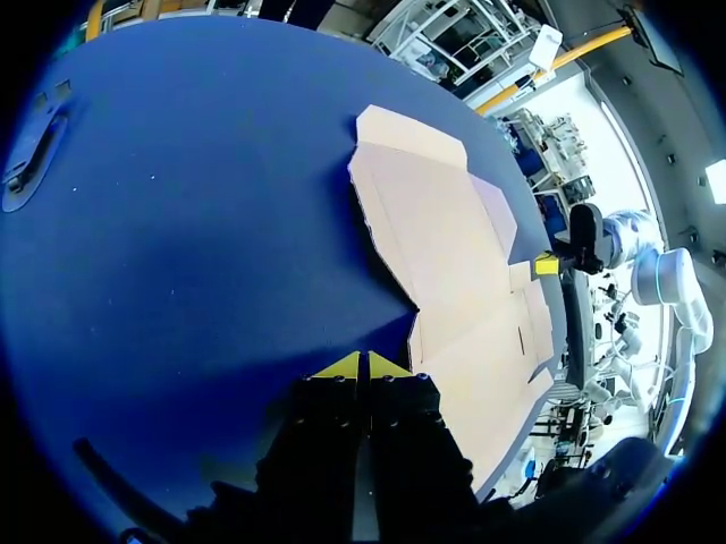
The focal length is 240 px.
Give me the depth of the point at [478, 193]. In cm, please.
28.4 centimeters
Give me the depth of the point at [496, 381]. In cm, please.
20.3 centimeters
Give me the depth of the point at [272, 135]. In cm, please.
13.7 centimeters
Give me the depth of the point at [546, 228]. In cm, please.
322.4 centimeters
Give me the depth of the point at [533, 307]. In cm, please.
28.9 centimeters
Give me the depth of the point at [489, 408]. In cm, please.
18.7 centimeters
